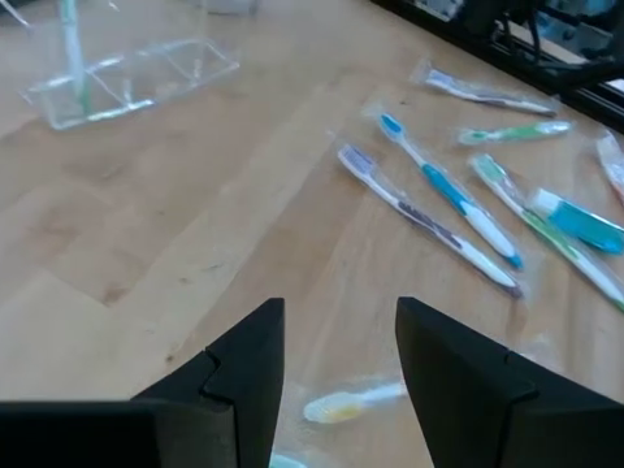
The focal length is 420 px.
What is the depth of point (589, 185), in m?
0.45
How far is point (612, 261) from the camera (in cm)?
38.1
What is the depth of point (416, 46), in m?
0.52
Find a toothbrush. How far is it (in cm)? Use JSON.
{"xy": [476, 216], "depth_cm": 35.3}
